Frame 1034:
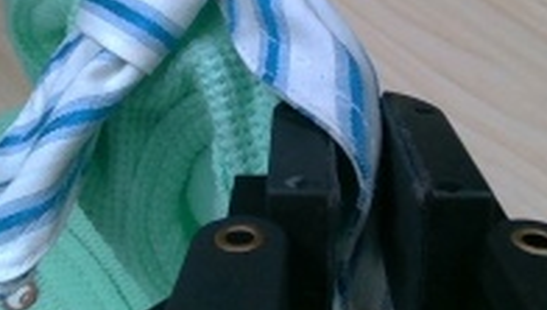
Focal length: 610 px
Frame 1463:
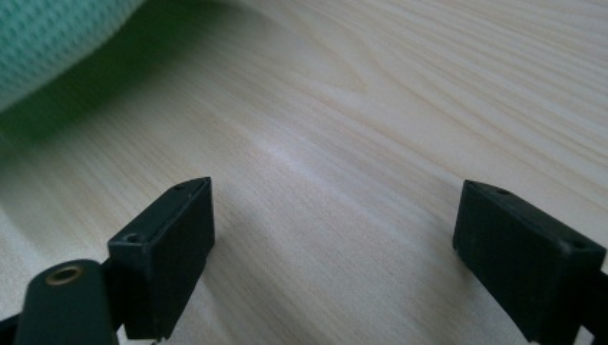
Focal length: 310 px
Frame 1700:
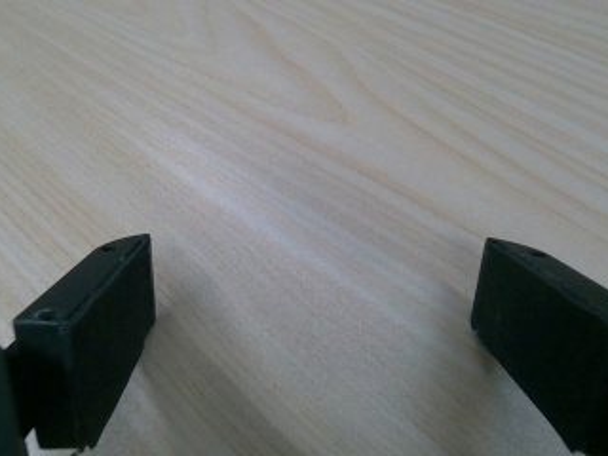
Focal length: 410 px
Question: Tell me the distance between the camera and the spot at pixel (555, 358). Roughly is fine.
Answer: Estimated at 7 centimetres.

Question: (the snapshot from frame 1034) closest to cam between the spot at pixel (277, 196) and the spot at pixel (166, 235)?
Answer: The spot at pixel (277, 196) is nearer the lens.

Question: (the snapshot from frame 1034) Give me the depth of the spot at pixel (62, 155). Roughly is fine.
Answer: I'd say 9 centimetres.

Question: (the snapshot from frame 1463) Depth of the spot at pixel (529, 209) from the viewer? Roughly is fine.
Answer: Estimated at 7 centimetres.

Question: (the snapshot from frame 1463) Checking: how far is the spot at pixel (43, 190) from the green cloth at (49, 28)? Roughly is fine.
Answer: That's roughly 6 centimetres.

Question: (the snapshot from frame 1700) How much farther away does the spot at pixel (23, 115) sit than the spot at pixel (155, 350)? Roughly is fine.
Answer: About 3 centimetres further away.

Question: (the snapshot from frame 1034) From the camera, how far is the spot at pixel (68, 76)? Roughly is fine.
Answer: Approximately 9 centimetres.

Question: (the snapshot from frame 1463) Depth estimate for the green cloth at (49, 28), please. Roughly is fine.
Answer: Estimated at 10 centimetres.

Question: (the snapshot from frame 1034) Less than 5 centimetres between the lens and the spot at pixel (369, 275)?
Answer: No.

